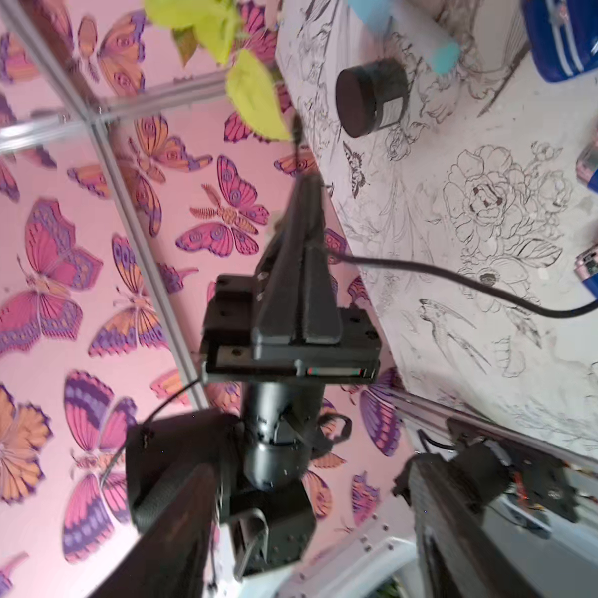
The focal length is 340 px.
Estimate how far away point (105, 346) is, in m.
0.67
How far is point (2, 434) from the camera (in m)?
0.62
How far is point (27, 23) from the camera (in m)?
0.46
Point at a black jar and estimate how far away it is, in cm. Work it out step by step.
Location: (371, 85)
Edges: (337, 106), (408, 89)
Apparent size = √((408 - 337)² + (106 - 89)²) = 73 px
True size ≈ 8.3 cm
Depth = focal length × true size / apparent size = 340 × 8.3 / 73 = 38.7 cm
